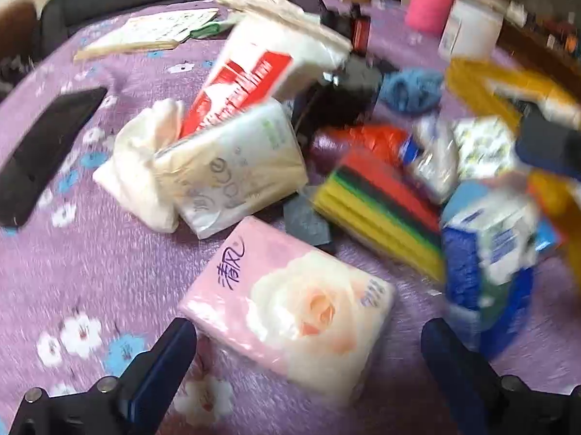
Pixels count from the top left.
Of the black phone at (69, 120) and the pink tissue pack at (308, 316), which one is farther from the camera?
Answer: Farther: the black phone
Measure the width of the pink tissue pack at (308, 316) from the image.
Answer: Just about 5.1 cm.
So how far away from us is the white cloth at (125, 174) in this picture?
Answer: Estimated at 12.6 cm.
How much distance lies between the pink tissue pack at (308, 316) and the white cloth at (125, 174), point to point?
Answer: I'd say 11.1 cm.
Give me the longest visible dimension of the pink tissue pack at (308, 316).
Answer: 7.3 cm end to end.
